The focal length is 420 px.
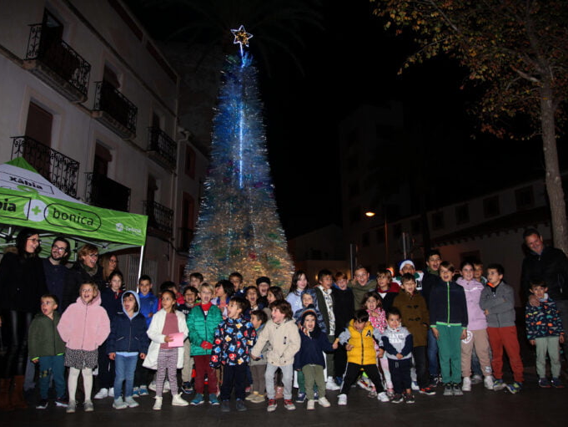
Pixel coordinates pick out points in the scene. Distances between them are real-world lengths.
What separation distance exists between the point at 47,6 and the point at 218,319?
11778 mm

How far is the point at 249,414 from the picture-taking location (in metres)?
5.37

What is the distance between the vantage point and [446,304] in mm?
6611

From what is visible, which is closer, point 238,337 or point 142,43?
point 238,337

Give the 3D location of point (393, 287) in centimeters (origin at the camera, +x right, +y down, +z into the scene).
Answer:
(208, 140, 799)

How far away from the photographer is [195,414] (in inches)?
212

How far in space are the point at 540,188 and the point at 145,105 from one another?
69.6 ft

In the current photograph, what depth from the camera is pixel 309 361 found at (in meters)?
5.99

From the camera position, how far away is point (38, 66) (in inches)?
446

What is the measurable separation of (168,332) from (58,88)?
9.90m

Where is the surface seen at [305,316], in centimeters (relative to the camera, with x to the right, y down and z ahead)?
(33, 156, 635)

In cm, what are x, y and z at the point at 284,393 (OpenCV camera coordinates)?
(1, 257, 593)

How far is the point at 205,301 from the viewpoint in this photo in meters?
6.55

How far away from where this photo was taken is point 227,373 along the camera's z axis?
19.1ft

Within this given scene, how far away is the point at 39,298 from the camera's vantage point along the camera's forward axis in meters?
5.93

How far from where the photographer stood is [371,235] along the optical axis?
122 ft

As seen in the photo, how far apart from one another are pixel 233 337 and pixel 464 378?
3.62 metres

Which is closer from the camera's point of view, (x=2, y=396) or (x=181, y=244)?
(x=2, y=396)

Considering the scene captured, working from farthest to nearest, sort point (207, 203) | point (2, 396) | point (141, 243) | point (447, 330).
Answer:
point (207, 203) > point (141, 243) > point (447, 330) > point (2, 396)

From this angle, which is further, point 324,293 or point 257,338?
point 324,293

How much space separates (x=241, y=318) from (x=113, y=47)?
13.7 meters

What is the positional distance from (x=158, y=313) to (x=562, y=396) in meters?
5.93

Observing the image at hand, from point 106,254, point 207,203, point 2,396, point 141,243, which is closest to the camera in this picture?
point 2,396
